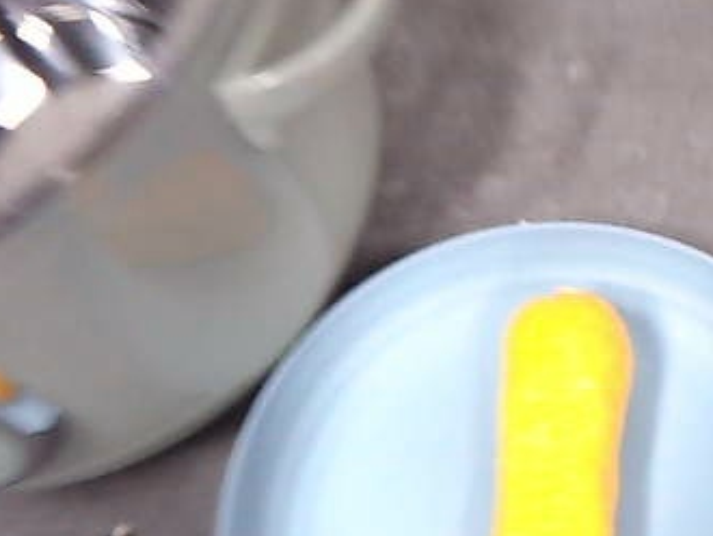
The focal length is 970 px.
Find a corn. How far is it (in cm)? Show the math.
Position in the image: (556, 504)
Opposite edges: (492, 509), (617, 519)
Size in the image = sqrt((617 - 492)^2 + (519 - 509)^2) = 125 px
Physical size: about 3.6 cm
Depth = focal length * physical size / size in the image = 970 * 3.6 / 125 = 27.9 cm
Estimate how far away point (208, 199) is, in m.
0.26
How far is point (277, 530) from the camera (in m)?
0.31
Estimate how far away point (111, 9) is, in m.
0.36
